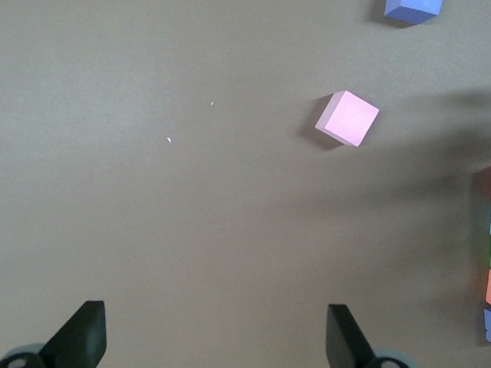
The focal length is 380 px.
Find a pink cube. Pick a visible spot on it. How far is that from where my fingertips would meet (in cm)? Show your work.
Where the fingertips would meet: pixel (216, 323), depth ≈ 16.4 cm
Pink cube: pixel (346, 120), depth ≈ 55.6 cm
Forward = object depth - fingertip depth = 55.6 - 16.4 = 39.2 cm
Right of the fingertips ≈ 16.7 cm
Down from the fingertips ≈ -15.1 cm
Straight-line distance = √(forward² + right² + down²) = √(39.2² + 16.7² + (-15.1)²) = 45.2 cm
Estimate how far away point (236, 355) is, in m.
0.668
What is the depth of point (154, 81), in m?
0.589
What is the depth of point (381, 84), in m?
0.611
